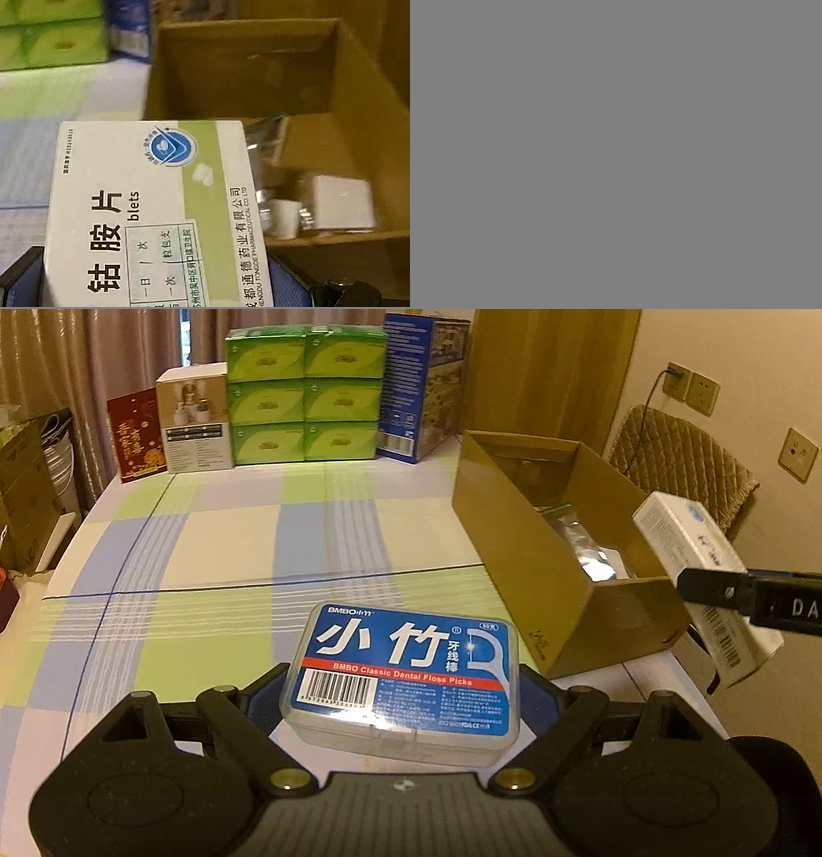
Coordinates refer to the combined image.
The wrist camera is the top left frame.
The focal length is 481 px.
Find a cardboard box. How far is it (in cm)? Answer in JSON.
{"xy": [401, 118], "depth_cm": 35.2}
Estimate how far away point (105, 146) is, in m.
0.143
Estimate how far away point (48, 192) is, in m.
0.505
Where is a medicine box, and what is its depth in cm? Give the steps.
Location: (158, 252)
Endpoints: (45, 255), (267, 263)
Size in the image = √((267 − 45)² + (263 − 255)²) = 222 px
Actual size ≈ 5.8 cm
Depth = focal length × actual size / size in the image = 481 × 5.8 / 222 = 12.6 cm
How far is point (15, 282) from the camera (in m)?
0.103
